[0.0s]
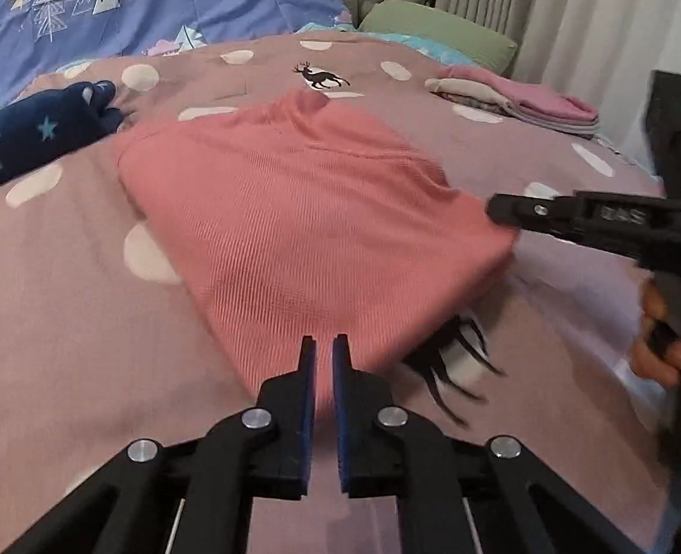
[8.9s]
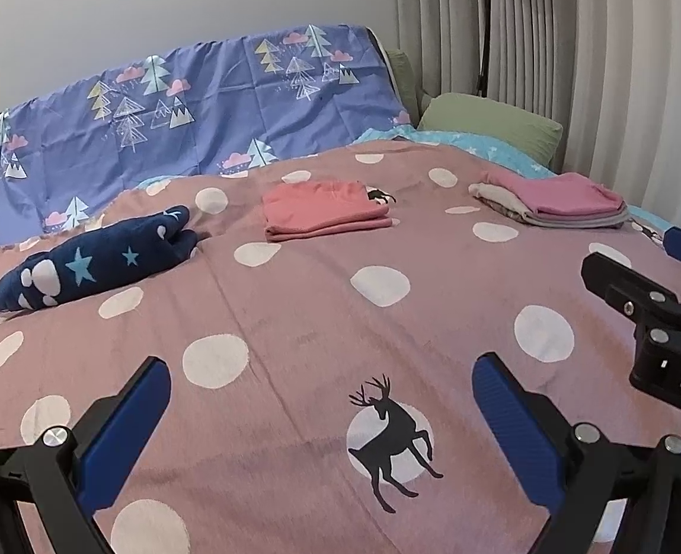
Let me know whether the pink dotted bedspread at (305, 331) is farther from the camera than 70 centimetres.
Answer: no
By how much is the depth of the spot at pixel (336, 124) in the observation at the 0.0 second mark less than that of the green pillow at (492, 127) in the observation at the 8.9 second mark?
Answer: 72.0 centimetres
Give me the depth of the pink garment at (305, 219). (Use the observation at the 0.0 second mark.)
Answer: 20.2 centimetres
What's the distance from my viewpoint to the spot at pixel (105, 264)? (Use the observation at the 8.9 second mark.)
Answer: 46.0 centimetres
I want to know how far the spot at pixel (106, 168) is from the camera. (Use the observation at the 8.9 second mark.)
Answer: 89.7 centimetres
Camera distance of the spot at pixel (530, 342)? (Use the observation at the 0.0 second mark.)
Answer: 21.1 centimetres
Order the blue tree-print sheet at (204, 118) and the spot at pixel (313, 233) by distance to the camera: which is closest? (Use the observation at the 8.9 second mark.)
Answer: the spot at pixel (313, 233)
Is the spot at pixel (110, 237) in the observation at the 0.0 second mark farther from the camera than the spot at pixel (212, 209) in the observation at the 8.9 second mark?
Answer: no
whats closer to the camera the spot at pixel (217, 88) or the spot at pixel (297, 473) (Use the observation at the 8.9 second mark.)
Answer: the spot at pixel (297, 473)
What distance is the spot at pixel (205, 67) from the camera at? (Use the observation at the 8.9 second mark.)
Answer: 97.8 centimetres
